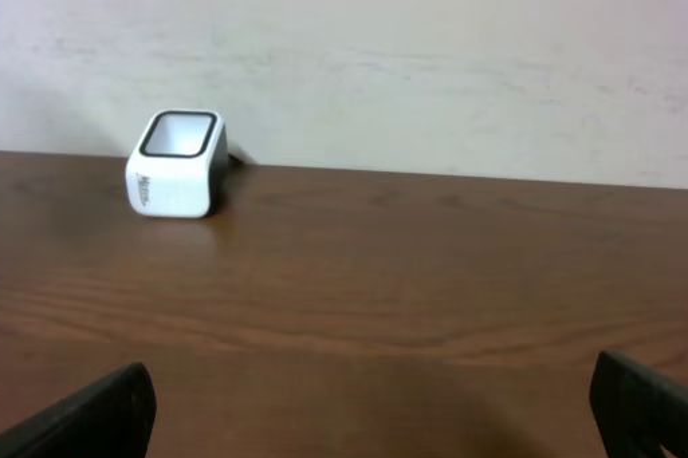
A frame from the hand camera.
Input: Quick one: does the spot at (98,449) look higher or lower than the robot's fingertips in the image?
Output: Lower
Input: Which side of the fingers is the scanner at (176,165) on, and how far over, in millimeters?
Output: 198 to the left
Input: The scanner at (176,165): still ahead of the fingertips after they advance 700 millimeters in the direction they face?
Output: No
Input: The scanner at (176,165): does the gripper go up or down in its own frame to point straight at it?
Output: down
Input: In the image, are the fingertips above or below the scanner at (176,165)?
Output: Below
